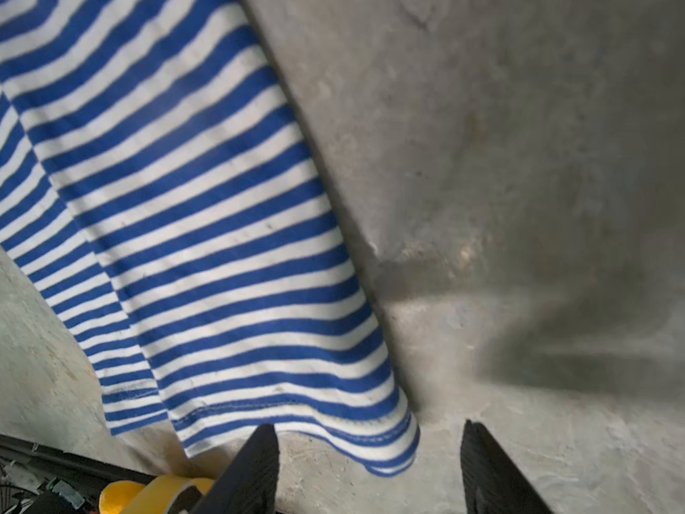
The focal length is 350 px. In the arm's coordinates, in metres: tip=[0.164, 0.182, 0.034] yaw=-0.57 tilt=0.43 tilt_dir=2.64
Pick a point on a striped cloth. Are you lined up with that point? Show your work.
Striped cloth: pixel (66, 54)
Where the gripper would land: (392, 378)
Offset right in the image ~ -0.107 m
Offset up in the image ~ 0.084 m
Image right, in the arm's axes = (cos(yaw), sin(yaw)) = (cos(-0.57), sin(-0.57)) = (0.842, -0.540)
Image up, in the arm's axes = (-sin(yaw), cos(yaw)) = (0.540, 0.842)
Move = offset right * image right + offset up * image up = -0.107 * (0.842, -0.540) + 0.084 * (0.540, 0.842) = (-0.045, 0.129) m
New position = tip + move = (0.164, 0.182) + (-0.045, 0.129) = (0.119, 0.311) m
Length of the move = sqrt((-0.045)**2 + 0.129**2) = 0.137 m
Lined up (within 0.02 m)? 0.137 >= 0.02, so no
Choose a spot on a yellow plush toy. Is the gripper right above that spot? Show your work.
Yellow plush toy: pixel (146, 513)
Where the gripper would land: (392, 378)
Offset right in the image ~ -0.136 m
Offset up in the image ~ -0.140 m
Image right, in the arm's axes = (cos(yaw), sin(yaw)) = (cos(-0.57), sin(-0.57)) = (0.842, -0.540)
Image up, in the arm's axes = (-sin(yaw), cos(yaw)) = (0.540, 0.842)
Move = offset right * image right + offset up * image up = -0.136 * (0.842, -0.540) + (-0.140) * (0.540, 0.842) = (-0.190, -0.044) m
New position = tip + move = (0.164, 0.182) + (-0.190, -0.044) = (-0.026, 0.138) m
Length of the move = sqrt((-0.190)**2 + (-0.044)**2) = 0.195 m
Lined up (within 0.02 m)? 0.195 >= 0.02, so no
